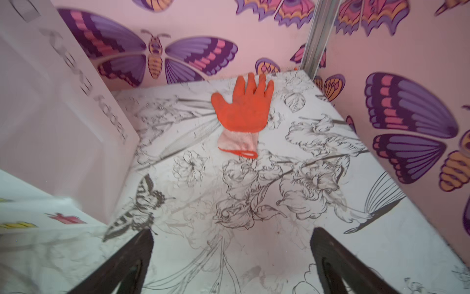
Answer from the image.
jaw tip to the orange work glove seen at [244, 110] distance (millimeters) = 260
